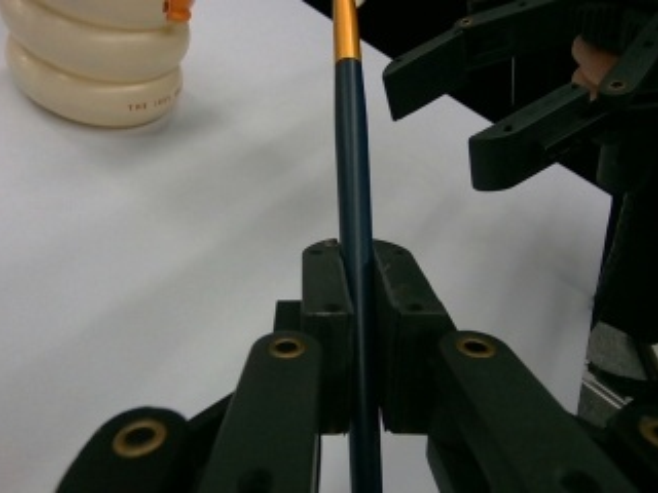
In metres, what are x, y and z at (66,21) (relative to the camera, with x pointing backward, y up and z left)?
(-0.219, 0.114, 0.133)

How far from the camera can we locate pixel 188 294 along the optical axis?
21.9 cm

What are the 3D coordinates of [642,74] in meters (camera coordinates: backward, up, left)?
(-0.139, 0.053, -0.096)

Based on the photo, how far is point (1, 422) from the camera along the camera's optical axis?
0.155 m

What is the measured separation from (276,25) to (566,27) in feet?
1.097

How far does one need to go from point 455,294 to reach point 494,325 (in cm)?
3.1

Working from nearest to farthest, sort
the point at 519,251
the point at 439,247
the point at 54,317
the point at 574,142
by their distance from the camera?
the point at 574,142
the point at 54,317
the point at 439,247
the point at 519,251

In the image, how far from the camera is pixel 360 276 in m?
0.084

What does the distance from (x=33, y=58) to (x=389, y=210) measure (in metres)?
0.238

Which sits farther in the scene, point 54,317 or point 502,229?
point 502,229

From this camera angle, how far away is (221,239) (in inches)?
9.82

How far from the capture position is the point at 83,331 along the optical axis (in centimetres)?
18.7

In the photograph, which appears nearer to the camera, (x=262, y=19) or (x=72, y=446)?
(x=72, y=446)

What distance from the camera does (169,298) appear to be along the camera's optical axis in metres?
0.213

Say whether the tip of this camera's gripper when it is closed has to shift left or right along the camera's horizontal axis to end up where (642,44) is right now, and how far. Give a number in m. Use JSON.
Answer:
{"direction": "right", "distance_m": 0.097}

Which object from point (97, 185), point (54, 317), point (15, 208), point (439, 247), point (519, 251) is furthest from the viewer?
point (519, 251)

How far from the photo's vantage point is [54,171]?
0.776 ft

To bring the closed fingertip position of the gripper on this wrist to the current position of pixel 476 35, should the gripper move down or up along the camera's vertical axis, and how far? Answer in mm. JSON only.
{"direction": "up", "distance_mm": 97}

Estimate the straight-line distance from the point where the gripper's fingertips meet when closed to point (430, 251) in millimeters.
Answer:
210

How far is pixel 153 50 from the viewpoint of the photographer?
247 mm

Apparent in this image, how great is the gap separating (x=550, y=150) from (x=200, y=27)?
14.10 inches

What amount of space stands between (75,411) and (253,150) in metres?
0.201

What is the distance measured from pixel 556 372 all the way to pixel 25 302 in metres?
0.293

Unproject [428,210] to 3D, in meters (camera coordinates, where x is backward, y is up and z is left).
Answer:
(-0.343, 0.028, -0.076)

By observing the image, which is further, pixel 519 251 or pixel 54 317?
pixel 519 251

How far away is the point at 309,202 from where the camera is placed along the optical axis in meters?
0.298

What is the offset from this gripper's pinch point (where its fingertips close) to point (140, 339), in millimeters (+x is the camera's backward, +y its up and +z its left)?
(-82, -35, 91)
